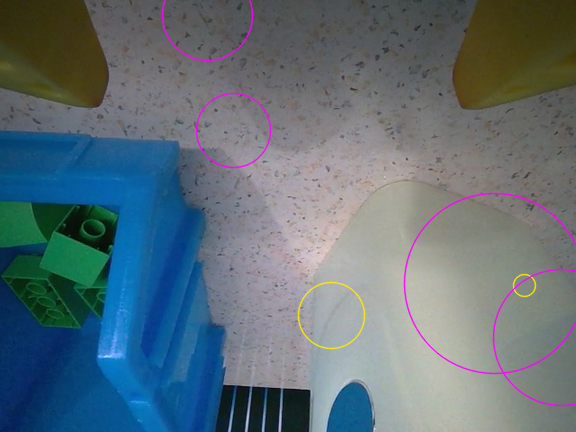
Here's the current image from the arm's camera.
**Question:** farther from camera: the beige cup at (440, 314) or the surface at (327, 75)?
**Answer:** surface at (327, 75)

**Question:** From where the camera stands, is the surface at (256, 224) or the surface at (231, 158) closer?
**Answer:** surface at (231, 158)

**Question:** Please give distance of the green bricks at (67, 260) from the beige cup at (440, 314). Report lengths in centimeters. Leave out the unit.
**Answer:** 20.1

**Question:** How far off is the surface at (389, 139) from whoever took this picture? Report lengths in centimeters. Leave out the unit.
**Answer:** 18.3

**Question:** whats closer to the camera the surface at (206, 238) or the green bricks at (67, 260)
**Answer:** green bricks at (67, 260)

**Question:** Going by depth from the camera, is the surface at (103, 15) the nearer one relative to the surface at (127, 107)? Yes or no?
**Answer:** yes

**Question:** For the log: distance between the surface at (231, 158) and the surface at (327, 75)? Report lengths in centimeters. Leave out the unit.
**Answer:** 6.8

